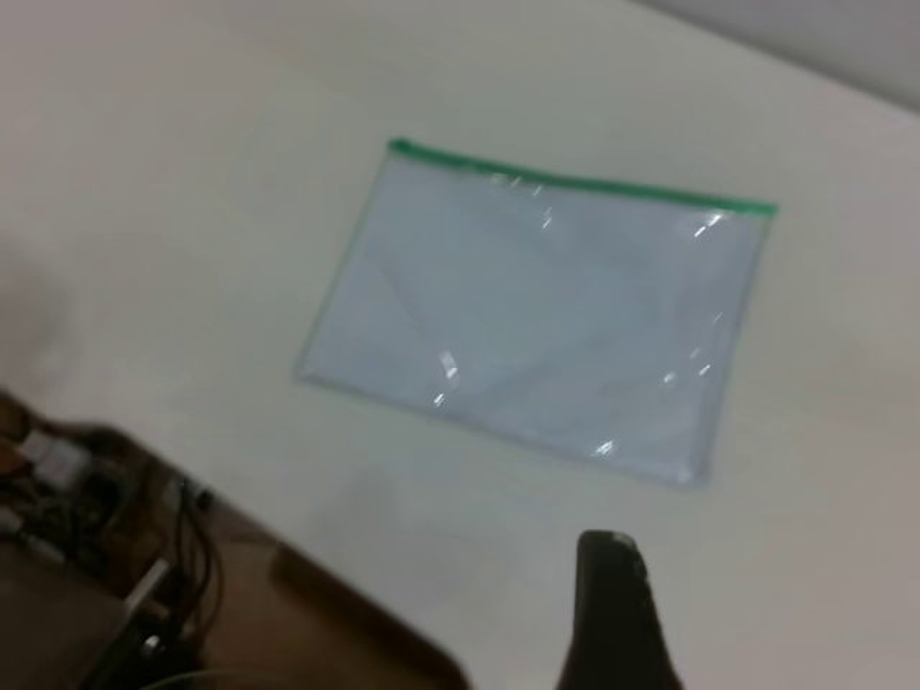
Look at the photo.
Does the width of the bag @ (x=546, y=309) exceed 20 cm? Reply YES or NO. YES
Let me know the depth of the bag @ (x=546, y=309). The camera is 66.6 cm from the bag @ (x=546, y=309).
